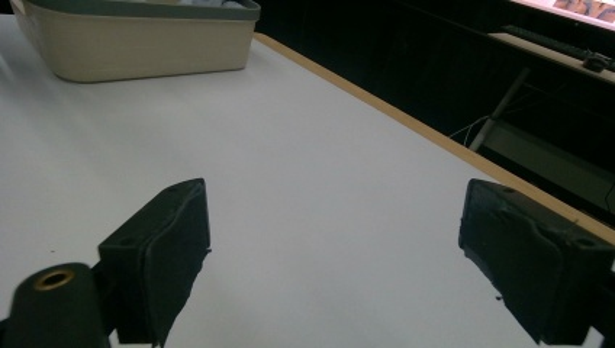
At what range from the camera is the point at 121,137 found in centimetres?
28.7

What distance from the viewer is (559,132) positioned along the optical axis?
1.45m

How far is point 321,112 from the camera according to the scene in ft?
1.42

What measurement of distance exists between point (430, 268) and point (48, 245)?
26.7 centimetres

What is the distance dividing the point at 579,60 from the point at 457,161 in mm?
1122

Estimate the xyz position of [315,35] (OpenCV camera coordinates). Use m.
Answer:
(0.044, -0.668, 1.502)

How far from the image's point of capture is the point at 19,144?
25.0cm

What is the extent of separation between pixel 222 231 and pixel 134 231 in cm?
16.9

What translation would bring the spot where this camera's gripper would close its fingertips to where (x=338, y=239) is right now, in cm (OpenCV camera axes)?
(1.7, 4.4, 14.2)

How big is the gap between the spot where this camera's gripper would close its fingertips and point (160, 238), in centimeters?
6.1

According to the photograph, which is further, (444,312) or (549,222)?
(444,312)

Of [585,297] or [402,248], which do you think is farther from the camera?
[402,248]

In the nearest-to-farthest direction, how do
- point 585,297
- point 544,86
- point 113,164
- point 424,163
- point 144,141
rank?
point 585,297 < point 113,164 < point 144,141 < point 424,163 < point 544,86

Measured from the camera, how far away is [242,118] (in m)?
0.37

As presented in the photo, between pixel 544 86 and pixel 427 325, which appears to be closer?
pixel 427 325

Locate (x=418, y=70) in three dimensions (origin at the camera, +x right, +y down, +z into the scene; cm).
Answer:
(61.5, -57.4, 171.8)

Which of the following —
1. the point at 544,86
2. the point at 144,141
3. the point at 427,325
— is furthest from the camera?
the point at 544,86

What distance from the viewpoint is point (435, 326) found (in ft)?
0.70

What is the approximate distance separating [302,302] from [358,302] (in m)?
0.04

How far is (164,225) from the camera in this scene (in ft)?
0.23

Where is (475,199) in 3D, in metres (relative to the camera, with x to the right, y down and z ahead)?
(0.049, 0.007, 0.092)

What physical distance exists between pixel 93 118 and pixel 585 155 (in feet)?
6.01

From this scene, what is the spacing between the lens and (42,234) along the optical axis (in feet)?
0.64

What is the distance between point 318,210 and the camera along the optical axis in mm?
275

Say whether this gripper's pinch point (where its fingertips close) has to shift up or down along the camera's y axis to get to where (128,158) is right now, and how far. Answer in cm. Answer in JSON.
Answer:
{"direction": "up", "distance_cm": 2.2}

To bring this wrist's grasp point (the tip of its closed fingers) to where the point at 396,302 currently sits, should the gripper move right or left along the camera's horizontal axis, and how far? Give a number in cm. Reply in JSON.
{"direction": "right", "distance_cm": 5.5}
